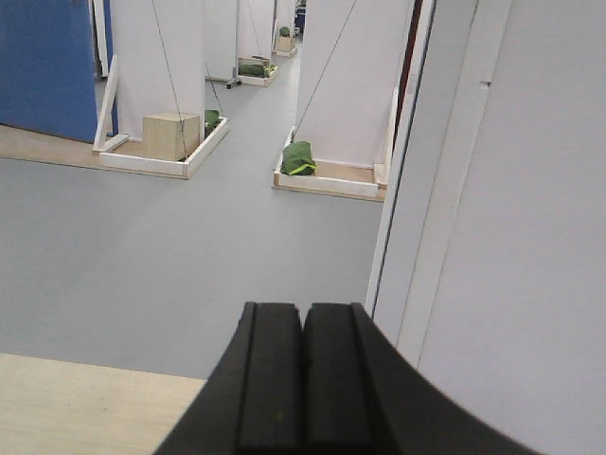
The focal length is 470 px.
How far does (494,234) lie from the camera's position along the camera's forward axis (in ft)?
1.549

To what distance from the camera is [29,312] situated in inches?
61.10

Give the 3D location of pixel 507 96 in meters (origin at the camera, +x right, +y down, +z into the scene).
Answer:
(0.185, -0.104, 0.419)

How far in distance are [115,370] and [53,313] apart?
375 mm

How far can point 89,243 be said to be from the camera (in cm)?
196.7

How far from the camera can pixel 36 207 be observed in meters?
2.209

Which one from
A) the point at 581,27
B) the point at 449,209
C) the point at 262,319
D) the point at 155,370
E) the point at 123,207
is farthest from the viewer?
the point at 123,207

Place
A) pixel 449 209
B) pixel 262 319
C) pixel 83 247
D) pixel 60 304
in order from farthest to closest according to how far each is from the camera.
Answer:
pixel 83 247
pixel 60 304
pixel 449 209
pixel 262 319

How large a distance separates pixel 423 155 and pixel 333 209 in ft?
6.694

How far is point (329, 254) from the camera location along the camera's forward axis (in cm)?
206.6

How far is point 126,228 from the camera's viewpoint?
6.888ft

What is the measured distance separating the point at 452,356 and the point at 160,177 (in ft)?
7.698

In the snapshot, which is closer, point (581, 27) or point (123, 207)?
point (581, 27)

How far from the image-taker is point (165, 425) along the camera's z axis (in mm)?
1196

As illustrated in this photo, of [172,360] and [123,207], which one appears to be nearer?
[172,360]

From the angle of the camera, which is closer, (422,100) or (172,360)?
(422,100)

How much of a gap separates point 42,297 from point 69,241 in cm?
38.3

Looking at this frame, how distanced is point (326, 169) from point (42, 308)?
5.935 ft

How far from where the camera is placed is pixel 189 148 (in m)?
2.861

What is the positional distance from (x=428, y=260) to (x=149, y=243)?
1.702 metres

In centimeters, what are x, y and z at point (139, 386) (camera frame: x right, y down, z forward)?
(-44.2, 47.7, 130.0)

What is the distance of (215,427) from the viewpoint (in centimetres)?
7.3

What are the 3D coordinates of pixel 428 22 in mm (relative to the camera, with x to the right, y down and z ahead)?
(109, -162, 401)
